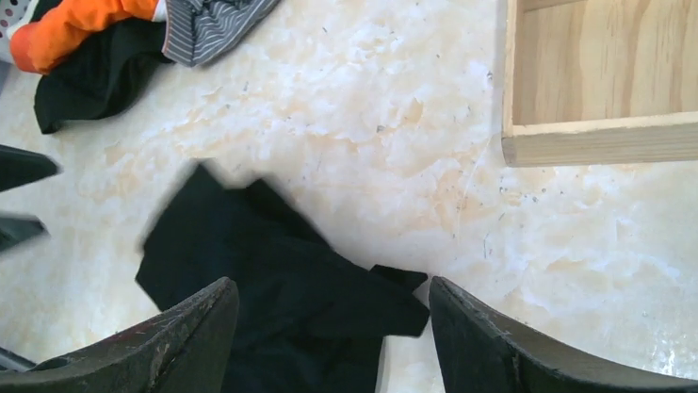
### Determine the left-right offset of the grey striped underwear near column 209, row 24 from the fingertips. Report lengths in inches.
Probably 5.1 in to the left.

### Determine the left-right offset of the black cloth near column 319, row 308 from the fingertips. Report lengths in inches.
Probably 0.5 in to the left.

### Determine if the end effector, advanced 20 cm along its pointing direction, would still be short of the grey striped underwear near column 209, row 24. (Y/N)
Y.

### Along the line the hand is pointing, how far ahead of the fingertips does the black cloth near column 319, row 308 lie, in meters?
About 0.059 m, forward only.

